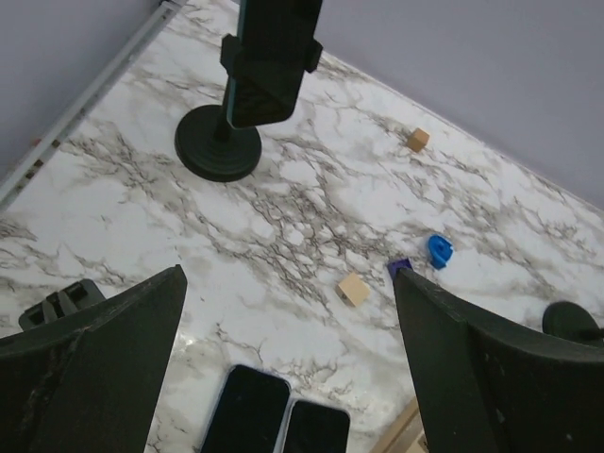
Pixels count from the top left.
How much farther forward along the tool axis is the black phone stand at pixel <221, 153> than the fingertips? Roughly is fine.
30 centimetres.
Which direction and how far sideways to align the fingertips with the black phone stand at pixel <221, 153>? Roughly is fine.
10 centimetres left.
